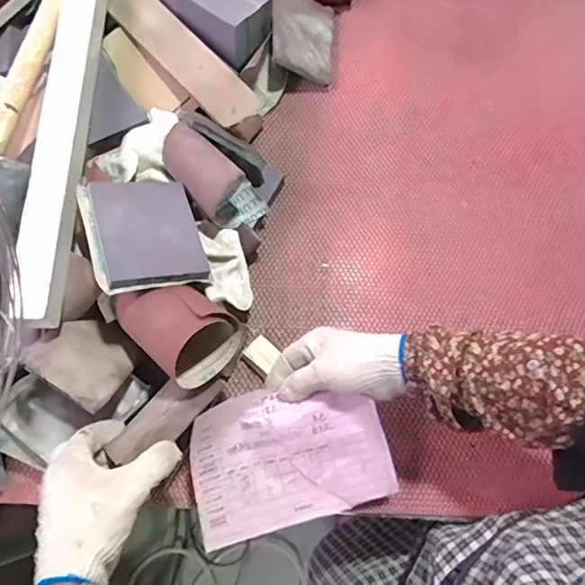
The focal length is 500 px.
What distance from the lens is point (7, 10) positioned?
0.585m

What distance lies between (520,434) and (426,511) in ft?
0.545

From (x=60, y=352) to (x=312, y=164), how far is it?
0.381 metres

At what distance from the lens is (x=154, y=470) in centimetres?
42.3

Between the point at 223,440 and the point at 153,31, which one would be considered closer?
the point at 223,440

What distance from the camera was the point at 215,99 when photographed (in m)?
0.583

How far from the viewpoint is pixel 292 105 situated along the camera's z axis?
67.0 cm

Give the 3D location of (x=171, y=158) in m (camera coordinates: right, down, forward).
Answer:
(-0.132, -0.145, 0.545)

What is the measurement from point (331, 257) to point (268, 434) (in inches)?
9.06

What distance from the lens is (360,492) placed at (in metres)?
0.519

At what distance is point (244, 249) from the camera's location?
58.0 centimetres

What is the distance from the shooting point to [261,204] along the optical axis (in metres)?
0.605

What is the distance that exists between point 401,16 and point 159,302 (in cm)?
53.6

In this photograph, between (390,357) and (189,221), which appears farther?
(189,221)

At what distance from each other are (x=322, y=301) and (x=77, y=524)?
34.2cm

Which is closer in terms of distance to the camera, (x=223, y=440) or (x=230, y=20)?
(x=223, y=440)

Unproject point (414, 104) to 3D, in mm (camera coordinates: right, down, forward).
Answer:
(164, -253, 676)

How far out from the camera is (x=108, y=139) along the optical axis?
1.843 feet

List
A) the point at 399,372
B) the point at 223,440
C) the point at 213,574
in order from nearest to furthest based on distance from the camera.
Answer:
1. the point at 399,372
2. the point at 223,440
3. the point at 213,574

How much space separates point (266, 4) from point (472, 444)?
574mm

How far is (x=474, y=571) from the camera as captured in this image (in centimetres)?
39.6

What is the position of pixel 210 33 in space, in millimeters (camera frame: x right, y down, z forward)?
(-101, -316, 613)

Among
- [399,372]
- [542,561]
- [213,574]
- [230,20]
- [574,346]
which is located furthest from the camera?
[213,574]
